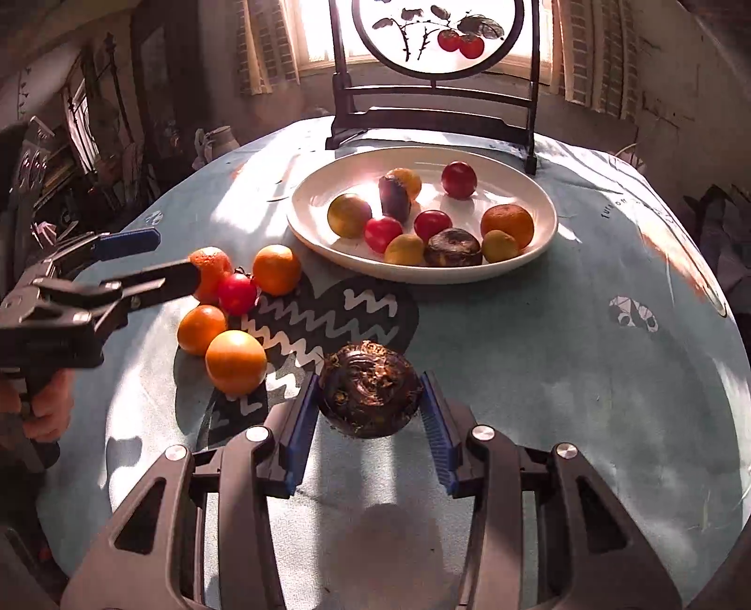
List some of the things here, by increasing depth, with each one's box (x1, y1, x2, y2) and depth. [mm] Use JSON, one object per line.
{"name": "orange fruit", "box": [205, 330, 267, 396], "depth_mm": 147}
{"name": "orange fruit", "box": [177, 305, 227, 356], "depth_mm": 168}
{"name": "yellow fruit", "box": [482, 230, 520, 263], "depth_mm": 186}
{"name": "orange fruit", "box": [480, 204, 534, 250], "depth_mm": 195}
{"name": "yellow fruit", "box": [383, 234, 424, 266], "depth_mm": 195}
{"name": "red tomato", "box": [217, 271, 259, 316], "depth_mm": 199}
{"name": "orange fruit", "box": [253, 245, 302, 297], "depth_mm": 202}
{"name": "red tomato", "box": [364, 216, 403, 254], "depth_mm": 215}
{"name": "red tomato", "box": [414, 210, 452, 243], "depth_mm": 221}
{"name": "yellow fruit", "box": [327, 193, 372, 239], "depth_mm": 231}
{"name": "red tomato", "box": [441, 161, 477, 199], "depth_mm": 273}
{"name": "white oval plate", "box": [288, 146, 558, 284], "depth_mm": 328}

